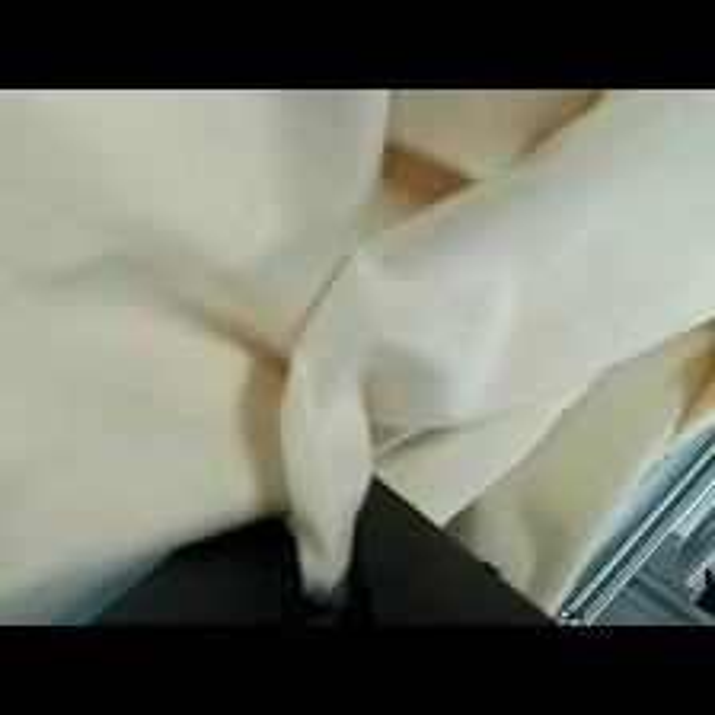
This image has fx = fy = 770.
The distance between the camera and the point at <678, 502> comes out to 451 mm.
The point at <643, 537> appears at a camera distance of 446 mm.
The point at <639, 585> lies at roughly 437 mm from the camera.
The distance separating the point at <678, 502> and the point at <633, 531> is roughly 37 mm.
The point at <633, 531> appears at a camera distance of 438 mm.
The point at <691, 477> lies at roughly 455 mm from the camera.
